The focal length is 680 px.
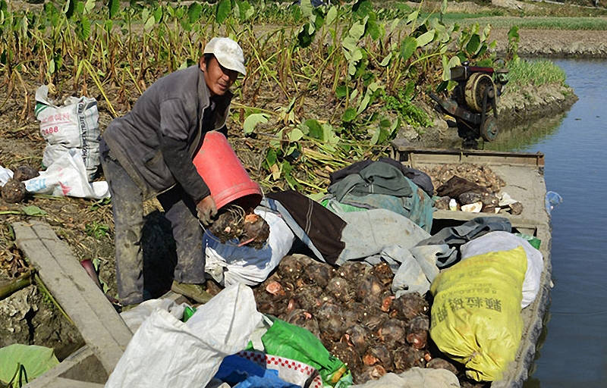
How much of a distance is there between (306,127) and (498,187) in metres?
1.93

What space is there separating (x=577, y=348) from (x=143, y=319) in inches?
126

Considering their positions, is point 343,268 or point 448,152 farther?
point 448,152

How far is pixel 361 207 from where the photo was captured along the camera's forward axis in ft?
17.0

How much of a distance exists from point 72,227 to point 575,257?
461 centimetres

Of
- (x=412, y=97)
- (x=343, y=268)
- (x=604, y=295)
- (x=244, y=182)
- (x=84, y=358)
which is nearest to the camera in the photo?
(x=84, y=358)

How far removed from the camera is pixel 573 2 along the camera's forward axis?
173ft

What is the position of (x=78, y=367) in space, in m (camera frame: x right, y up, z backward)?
(-1.00, -0.77, -3.01)

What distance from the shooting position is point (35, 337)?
4148 mm

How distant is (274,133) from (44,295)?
328 cm

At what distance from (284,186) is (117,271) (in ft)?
8.11

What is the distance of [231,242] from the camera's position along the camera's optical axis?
13.2 ft

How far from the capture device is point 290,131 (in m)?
6.39

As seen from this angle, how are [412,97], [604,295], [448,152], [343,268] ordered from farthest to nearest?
1. [412,97]
2. [448,152]
3. [604,295]
4. [343,268]

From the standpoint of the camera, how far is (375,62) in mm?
10328

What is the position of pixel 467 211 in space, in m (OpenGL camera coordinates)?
(1.41, -0.15, -5.80)

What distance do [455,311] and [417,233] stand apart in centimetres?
139

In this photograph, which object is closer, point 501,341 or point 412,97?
point 501,341

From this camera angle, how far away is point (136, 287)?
3.98 m

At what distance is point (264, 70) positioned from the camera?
27.0ft

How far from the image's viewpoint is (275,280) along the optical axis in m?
4.54

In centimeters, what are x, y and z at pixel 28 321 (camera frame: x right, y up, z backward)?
(-166, -77, -410)

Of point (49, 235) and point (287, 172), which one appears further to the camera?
point (287, 172)
